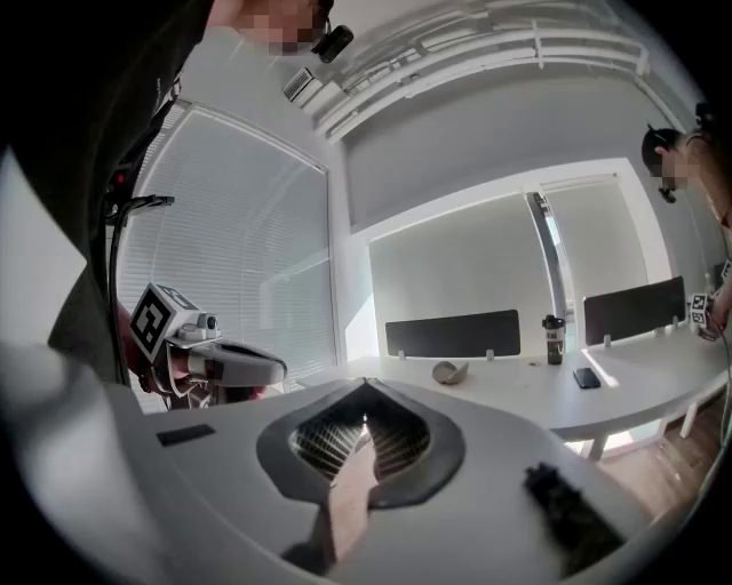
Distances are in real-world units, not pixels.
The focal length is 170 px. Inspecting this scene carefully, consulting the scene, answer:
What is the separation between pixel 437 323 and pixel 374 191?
1.196 meters

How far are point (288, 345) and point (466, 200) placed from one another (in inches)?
57.67

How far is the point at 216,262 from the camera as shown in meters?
0.675

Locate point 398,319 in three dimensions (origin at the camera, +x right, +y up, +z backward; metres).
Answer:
(0.229, -0.222, -1.310)

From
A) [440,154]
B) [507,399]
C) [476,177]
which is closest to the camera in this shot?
[507,399]

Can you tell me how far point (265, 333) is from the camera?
812mm

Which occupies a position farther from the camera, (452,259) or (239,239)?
(452,259)

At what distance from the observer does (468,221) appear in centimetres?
105.4

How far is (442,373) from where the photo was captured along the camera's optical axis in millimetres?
698

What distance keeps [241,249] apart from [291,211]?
42.7cm

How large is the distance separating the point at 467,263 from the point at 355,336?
3.125 feet

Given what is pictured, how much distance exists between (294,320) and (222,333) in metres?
0.390

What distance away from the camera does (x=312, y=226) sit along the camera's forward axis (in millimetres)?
1152

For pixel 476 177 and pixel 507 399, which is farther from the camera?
pixel 476 177

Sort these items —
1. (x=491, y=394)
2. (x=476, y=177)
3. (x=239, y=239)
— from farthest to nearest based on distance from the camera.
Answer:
(x=476, y=177) > (x=239, y=239) > (x=491, y=394)

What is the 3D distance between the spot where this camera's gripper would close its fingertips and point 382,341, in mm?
1322

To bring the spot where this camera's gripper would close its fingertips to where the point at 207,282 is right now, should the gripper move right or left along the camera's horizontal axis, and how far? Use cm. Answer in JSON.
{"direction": "left", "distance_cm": 74.6}

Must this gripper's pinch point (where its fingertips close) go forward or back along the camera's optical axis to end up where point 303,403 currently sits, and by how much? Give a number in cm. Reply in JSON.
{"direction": "back", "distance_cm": 3.2}

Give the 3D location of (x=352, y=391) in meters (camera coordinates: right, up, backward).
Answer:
(-0.009, -0.059, -0.093)

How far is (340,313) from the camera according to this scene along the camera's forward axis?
1213 mm

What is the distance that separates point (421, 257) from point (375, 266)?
40.8cm

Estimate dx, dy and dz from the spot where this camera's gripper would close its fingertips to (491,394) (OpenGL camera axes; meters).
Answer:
(0.422, -0.301, -0.355)

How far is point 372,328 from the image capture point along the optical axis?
4.739 ft

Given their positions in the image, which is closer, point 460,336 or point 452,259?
point 460,336

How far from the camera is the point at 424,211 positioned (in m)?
1.165

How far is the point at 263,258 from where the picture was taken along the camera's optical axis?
0.865 m

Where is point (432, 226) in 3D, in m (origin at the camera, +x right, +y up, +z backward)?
(0.478, 0.478, -1.204)
